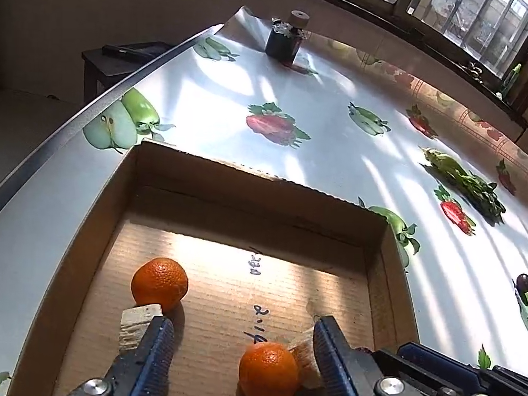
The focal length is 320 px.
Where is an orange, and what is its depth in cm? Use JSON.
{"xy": [159, 281], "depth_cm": 15.7}
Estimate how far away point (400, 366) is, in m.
0.126
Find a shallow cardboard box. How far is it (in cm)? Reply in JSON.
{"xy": [322, 255], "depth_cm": 23.9}
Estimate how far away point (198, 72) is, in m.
0.365
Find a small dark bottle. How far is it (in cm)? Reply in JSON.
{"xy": [285, 38], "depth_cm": 46.3}
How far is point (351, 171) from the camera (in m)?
0.330
